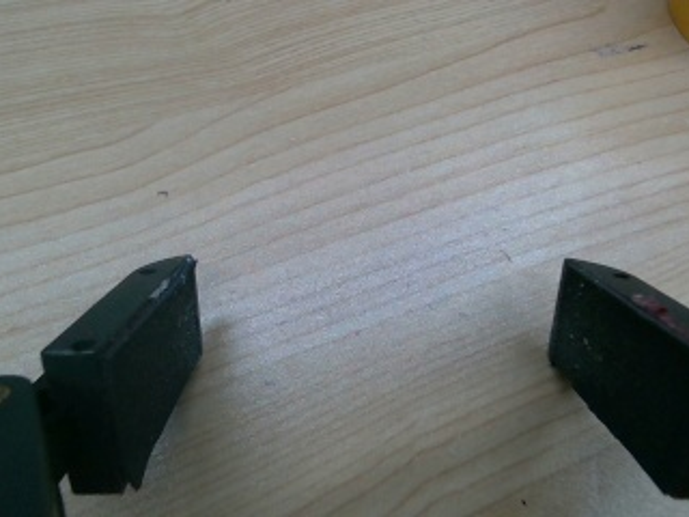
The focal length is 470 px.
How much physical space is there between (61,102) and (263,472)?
12.2 centimetres

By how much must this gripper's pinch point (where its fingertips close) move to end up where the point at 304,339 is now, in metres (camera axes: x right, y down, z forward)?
(-0.016, 0.011, -0.006)

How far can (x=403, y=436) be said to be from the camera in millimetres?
99

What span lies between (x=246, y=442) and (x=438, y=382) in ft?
0.142

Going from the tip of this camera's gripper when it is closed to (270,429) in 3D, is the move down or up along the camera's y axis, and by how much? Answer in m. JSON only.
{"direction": "down", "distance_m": 0.029}

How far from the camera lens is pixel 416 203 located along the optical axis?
126 mm

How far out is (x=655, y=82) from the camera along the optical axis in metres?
0.151

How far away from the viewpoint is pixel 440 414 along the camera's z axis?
101 mm

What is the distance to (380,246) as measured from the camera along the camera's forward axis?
0.119m

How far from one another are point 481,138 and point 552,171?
0.022 m

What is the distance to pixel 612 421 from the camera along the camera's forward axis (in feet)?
0.254

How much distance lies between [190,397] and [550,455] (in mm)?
77

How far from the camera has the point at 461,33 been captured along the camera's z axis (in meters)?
0.159

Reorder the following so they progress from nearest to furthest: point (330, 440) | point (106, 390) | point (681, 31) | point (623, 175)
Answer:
point (106, 390) → point (330, 440) → point (623, 175) → point (681, 31)

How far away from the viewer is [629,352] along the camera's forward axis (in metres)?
0.072

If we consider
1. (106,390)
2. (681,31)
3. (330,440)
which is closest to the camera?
(106,390)

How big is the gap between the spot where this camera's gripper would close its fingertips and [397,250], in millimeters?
13

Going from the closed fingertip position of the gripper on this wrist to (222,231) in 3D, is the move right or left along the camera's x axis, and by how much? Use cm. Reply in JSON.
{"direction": "left", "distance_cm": 3.8}

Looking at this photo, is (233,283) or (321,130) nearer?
(233,283)

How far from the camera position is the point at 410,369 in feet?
0.346

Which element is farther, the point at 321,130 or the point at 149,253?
the point at 321,130

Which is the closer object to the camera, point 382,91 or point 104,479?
point 104,479

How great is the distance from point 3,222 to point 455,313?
0.117 m

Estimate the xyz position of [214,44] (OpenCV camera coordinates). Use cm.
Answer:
(-4.3, -7.0, 15.2)

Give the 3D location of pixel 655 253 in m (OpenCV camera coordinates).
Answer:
(0.080, -0.001, 0.122)

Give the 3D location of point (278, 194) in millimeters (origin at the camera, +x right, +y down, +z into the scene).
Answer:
(-18, -17, 125)

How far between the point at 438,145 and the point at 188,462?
0.103 meters
